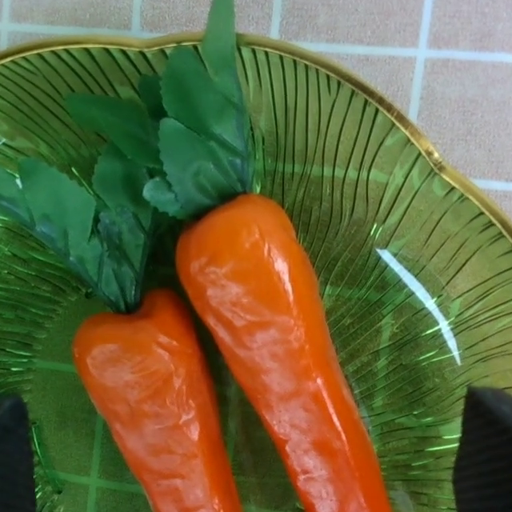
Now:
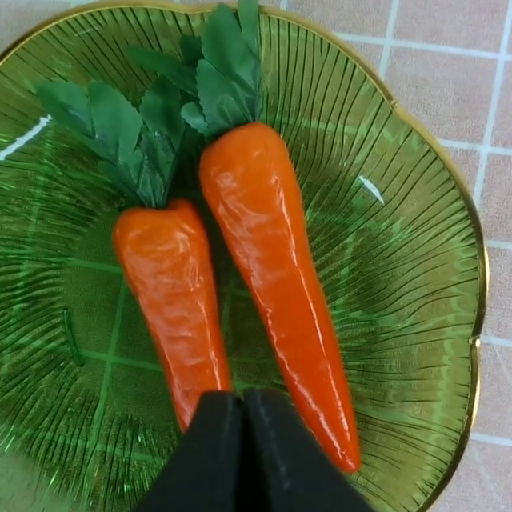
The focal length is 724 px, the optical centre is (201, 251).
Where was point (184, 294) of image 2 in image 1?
[171, 428]
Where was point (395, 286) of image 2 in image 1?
[452, 383]
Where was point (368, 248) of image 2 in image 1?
[411, 333]
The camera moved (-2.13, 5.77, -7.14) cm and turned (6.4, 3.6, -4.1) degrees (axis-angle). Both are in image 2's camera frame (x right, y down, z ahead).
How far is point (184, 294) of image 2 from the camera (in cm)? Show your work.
Same point in image 1: (171, 428)
Lens distortion: small
Without the rotation = (171, 428) rotated by (-6.4, -3.6, 4.1) degrees = (107, 513)
Disparity in y = 513 - 294 = 219 px
Pixels from centre = 513 - 251 = 262 px
Depth = (focal length · move down - pixels from centre · move ahead) / disparity = (724 · 5.77 - 262 · (-7.14)) / 219 = (4177.48 - (-1870.68)) / 219 = 6048.16 / 219 = 27.6 cm
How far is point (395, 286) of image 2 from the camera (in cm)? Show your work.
Same point in image 1: (452, 383)
Lens distortion: small
Without the rotation = (452, 383) rotated by (-6.4, -3.6, 4.1) degrees = (395, 482)
Disparity in y = 482 - 286 = 196 px
Pixels from centre = 482 - 251 = 231 px
Depth = (focal length · move down - pixels from centre · move ahead) / disparity = (724 · 5.77 - 231 · (-7.14)) / 196 = (4177.48 - (-1649.34)) / 196 = 5826.82 / 196 = 29.7 cm
